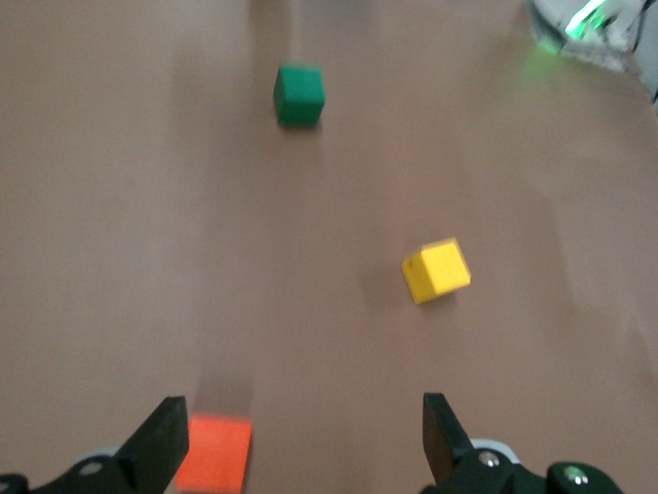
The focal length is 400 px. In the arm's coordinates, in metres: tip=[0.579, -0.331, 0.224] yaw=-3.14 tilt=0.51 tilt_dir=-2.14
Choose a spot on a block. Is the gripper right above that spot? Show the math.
Block: at (435, 272)
Where the gripper would land: (251, 397)
Offset right in the picture ≈ 0.181 m
Offset up in the picture ≈ 0.123 m
Picture right, in the arm's axes = (cos(yaw), sin(yaw)) = (cos(-3.14), sin(-3.14)) = (-1.000, -0.002)
Picture up, in the arm's axes = (-sin(yaw), cos(yaw)) = (0.002, -1.000)
Move = offset right · picture right + offset up · picture up = 0.181 · (-1.000, -0.002) + 0.123 · (0.002, -1.000) = (-0.181, -0.123) m
Goal = tip + move = (0.579, -0.331) + (-0.181, -0.123) = (0.398, -0.454) m
Distance to move = √((-0.181)² + (-0.123)²) = 0.219 m
Lined up (within 0.02 m)? 0.219 ≥ 0.02, so no
